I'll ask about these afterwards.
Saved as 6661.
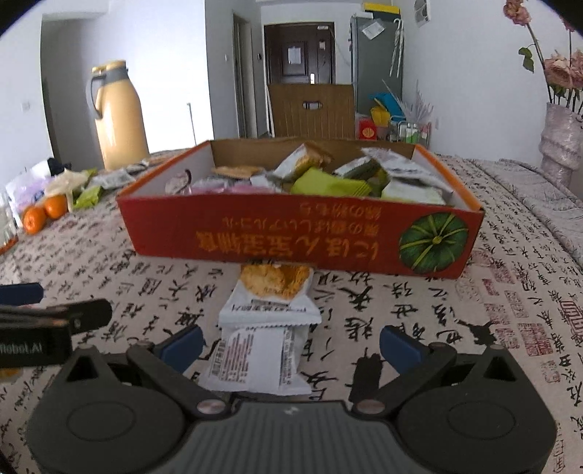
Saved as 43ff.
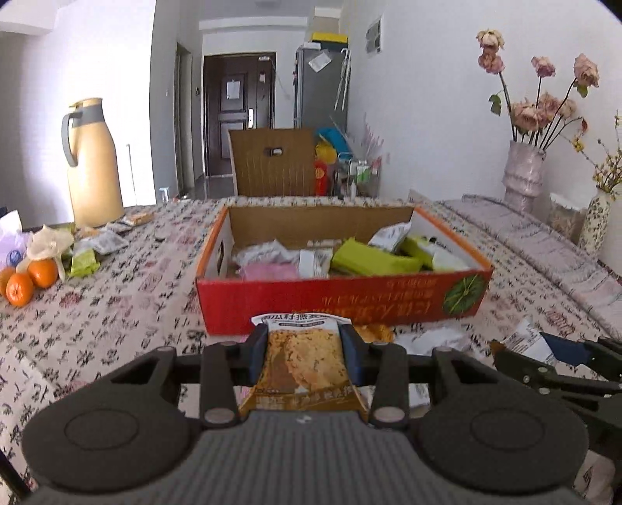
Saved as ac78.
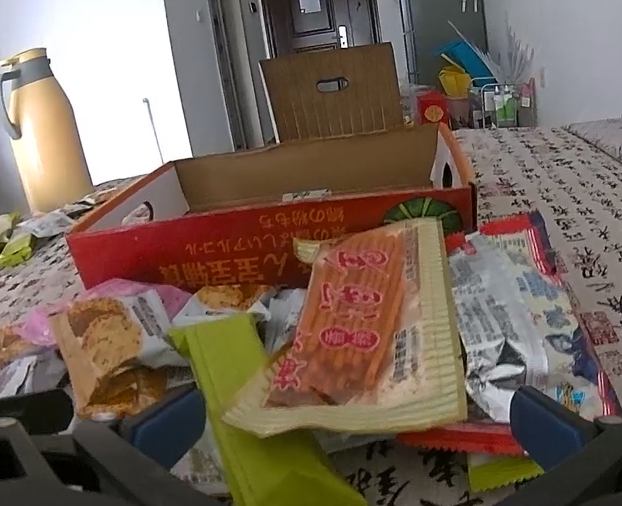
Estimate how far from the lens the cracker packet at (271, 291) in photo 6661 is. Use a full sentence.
The cracker packet at (271, 291) in photo 6661 appears at a camera distance of 7.4 in.

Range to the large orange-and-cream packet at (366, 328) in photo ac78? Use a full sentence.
The large orange-and-cream packet at (366, 328) in photo ac78 sits 8.0 in from the camera.

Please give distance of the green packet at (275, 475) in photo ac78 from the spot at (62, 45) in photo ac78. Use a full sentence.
As the crow flies, the green packet at (275, 475) in photo ac78 to the spot at (62, 45) in photo ac78 is 135.4 in.

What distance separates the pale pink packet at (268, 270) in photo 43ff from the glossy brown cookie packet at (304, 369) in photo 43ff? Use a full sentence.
The segment joining the pale pink packet at (268, 270) in photo 43ff and the glossy brown cookie packet at (304, 369) in photo 43ff has a length of 8.8 in.

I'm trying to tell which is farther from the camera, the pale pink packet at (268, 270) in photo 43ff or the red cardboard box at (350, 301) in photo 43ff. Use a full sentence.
Between the pale pink packet at (268, 270) in photo 43ff and the red cardboard box at (350, 301) in photo 43ff, the greater distance from the camera belongs to the pale pink packet.

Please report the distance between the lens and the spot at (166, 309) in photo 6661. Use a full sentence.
From where the picture was taken, the spot at (166, 309) in photo 6661 is about 7.8 in away.

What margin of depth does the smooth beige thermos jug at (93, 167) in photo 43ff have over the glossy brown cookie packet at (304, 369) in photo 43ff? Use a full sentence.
The smooth beige thermos jug at (93, 167) in photo 43ff is farther from the camera than the glossy brown cookie packet at (304, 369) in photo 43ff by 15.0 in.

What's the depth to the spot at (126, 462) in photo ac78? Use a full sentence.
The spot at (126, 462) in photo ac78 appears at a camera distance of 2.7 in.

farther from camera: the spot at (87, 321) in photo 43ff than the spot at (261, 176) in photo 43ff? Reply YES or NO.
NO

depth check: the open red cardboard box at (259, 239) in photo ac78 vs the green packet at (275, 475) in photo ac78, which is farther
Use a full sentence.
For the open red cardboard box at (259, 239) in photo ac78 versus the green packet at (275, 475) in photo ac78, the deeper object is the open red cardboard box.

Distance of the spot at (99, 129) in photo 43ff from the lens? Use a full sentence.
The spot at (99, 129) in photo 43ff has a depth from the camera of 19.3 in.

